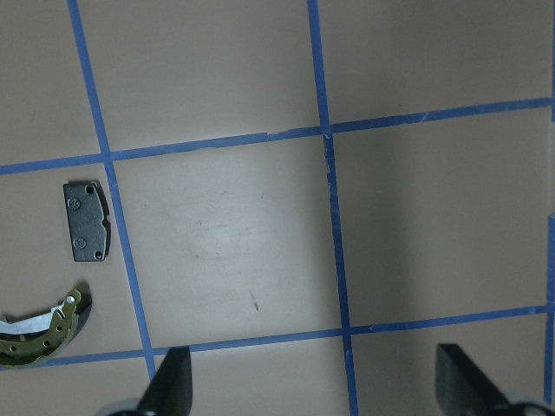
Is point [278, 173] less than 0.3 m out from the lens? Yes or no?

No

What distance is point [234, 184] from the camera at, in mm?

Estimated at 444 mm.

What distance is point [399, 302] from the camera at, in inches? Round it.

19 in from the camera.

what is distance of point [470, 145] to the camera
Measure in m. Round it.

Looks like 0.43 m.

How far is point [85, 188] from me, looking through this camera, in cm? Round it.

The depth is 44 cm.

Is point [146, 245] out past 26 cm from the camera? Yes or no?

Yes

